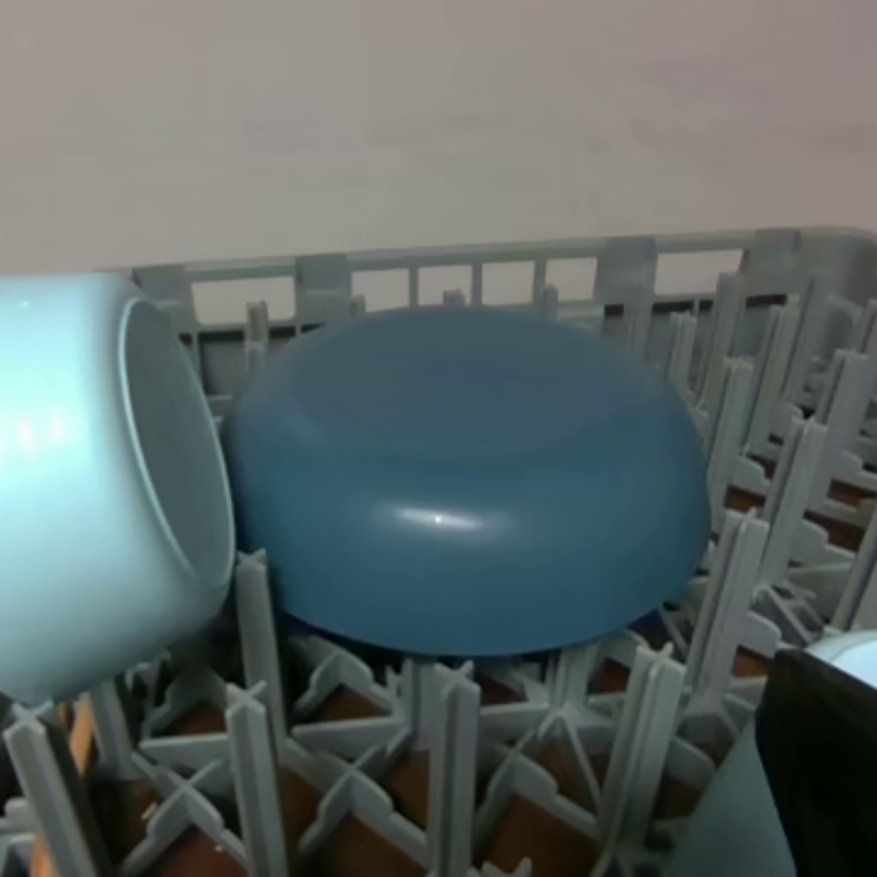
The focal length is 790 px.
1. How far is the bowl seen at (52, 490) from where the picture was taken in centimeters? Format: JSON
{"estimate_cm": 16.5}
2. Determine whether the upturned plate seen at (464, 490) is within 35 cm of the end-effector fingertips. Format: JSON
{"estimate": true}
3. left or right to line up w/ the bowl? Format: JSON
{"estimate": "left"}
